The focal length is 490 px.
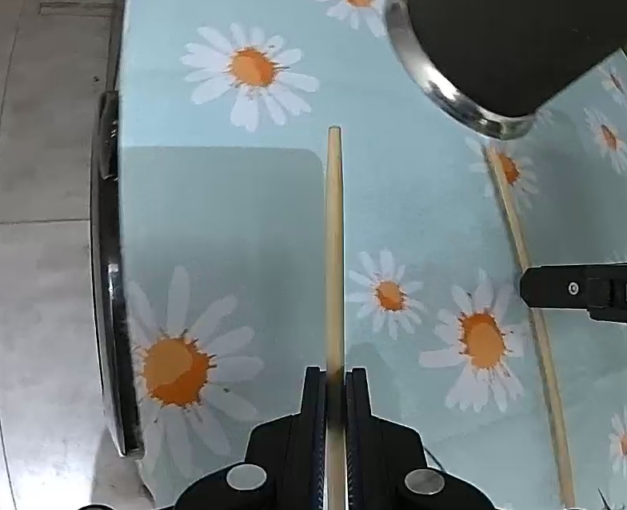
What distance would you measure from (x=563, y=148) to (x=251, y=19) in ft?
0.714

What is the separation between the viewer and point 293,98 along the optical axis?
0.214 meters

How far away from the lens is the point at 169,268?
0.167 metres

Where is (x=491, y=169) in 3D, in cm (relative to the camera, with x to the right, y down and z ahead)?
(9.7, -4.7, 25.5)

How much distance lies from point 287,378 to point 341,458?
0.051m

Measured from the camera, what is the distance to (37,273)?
3.074 feet

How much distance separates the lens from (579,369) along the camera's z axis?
0.237 metres

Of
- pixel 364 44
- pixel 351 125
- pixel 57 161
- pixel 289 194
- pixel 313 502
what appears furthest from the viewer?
pixel 57 161

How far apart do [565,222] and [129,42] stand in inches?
10.05

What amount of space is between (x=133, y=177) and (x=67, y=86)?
3.737 ft

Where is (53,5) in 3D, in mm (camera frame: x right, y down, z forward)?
(-737, -698, 1123)

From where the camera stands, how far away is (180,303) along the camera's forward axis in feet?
0.541

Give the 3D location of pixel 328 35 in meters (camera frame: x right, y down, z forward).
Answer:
(0.007, -0.113, 0.237)

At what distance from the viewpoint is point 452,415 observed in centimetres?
19.4

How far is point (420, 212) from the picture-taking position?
222 millimetres

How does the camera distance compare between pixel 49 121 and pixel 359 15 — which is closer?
pixel 359 15

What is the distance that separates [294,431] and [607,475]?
23.1 cm

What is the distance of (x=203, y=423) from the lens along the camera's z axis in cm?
15.4

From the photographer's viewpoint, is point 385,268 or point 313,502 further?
point 385,268

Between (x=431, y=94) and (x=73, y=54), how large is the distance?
119.0cm

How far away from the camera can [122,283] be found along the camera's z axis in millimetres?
160

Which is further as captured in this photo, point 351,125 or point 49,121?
point 49,121

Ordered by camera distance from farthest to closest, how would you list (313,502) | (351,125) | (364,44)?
(364,44) → (351,125) → (313,502)
